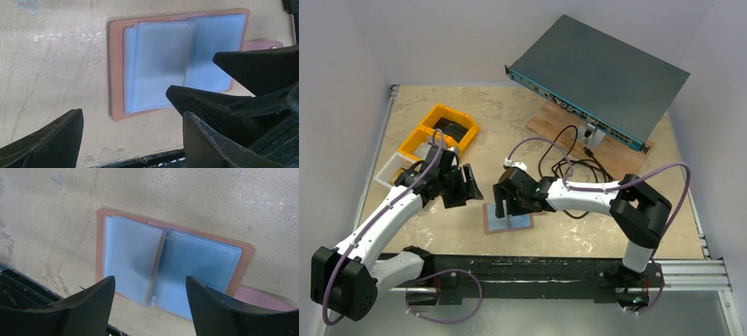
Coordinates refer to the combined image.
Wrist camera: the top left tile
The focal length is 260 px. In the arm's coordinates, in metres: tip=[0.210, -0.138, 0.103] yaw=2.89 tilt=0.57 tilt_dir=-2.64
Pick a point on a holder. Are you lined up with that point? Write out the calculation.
Holder: at (175, 62)
Spot straight below the gripper: (88, 55)
Error right in the image: about 0.085 m
Error up in the image: about -0.018 m
Image right, in the arm's axes = (cos(yaw), sin(yaw)) = (cos(2.89), sin(2.89)) = (-0.969, 0.249)
Image up, in the arm's axes = (-sin(yaw), cos(yaw)) = (-0.249, -0.969)
Move = error right * image right + error up * image up = 0.085 * (-0.969, 0.249) + (-0.018) * (-0.249, -0.969) = (-0.078, 0.039) m
Goal = tip + move = (0.210, -0.138) + (-0.078, 0.039) = (0.132, -0.099) m
Length of the move = sqrt((-0.078)^2 + 0.039^2) = 0.087 m
Lined up (within 0.02 m)? 0.087 >= 0.02, so no
